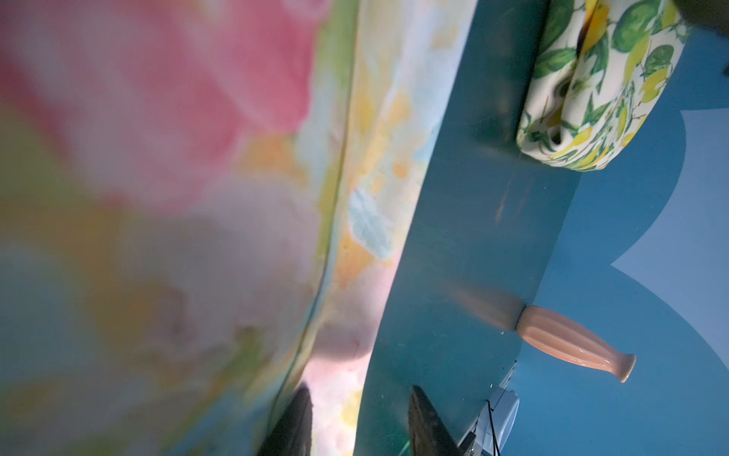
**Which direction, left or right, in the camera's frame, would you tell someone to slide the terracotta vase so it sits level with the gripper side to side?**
left

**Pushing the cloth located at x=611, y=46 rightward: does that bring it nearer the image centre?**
no

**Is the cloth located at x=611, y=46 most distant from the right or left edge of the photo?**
left

